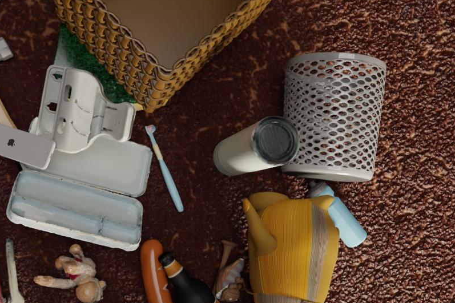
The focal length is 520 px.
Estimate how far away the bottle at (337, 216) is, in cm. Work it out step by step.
Edge pixels: (311, 181), (359, 244)
True size across the view ≈ 13.5 cm
Size in pixels = √((359 − 311)² + (244 − 181)²) = 79 px
Depth = focal length × true size / size in pixels = 520 × 13.5 / 79 = 88.9 cm
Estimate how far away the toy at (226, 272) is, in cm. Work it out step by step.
Edge pixels: (235, 243), (225, 301)
True size across the view ≈ 9.7 cm
Size in pixels = √((235 − 225)² + (301 − 243)²) = 59 px
Depth = focal length × true size / size in pixels = 520 × 9.7 / 59 = 85.5 cm
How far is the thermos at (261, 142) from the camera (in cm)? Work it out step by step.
Edge pixels: (217, 169), (296, 130)
True size across the view ≈ 13.2 cm
Size in pixels = √((296 − 217)² + (169 − 130)²) = 88 px
Depth = focal length × true size / size in pixels = 520 × 13.2 / 88 = 78.0 cm
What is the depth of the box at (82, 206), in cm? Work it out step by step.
Edge pixels: (10, 193), (141, 226)
True size across the view ≈ 21.0 cm
Size in pixels = √((141 − 10)² + (226 − 193)²) = 135 px
Depth = focal length × true size / size in pixels = 520 × 21.0 / 135 = 80.9 cm
